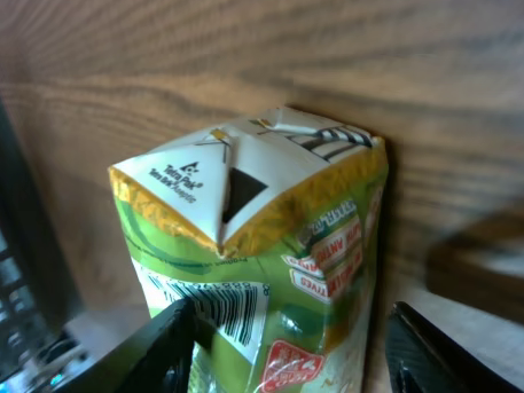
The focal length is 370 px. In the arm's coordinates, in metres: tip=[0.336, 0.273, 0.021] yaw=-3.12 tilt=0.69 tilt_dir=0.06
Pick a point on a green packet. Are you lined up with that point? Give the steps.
Green packet: pixel (249, 199)
Going straight down, the gripper lands at: (289, 321)
Offset right in the picture ≈ -0.003 m
Offset up in the picture ≈ 0.038 m
Picture right, in the arm's axes = (cos(yaw), sin(yaw)) = (cos(-3.12), sin(-3.12)) = (-1.000, -0.022)
Picture up, in the arm's axes = (-sin(yaw), cos(yaw)) = (0.022, -1.000)
Move = offset right × picture right + offset up × picture up = -0.003 × (-1.000, -0.022) + 0.038 × (0.022, -1.000) = (0.004, -0.038) m
Goal = tip + move = (0.336, 0.273) + (0.004, -0.038) = (0.340, 0.235) m
Distance to move = √(0.004² + (-0.038)²) = 0.038 m
Lined up (within 0.02 m)? 0.038 ≥ 0.02, so no
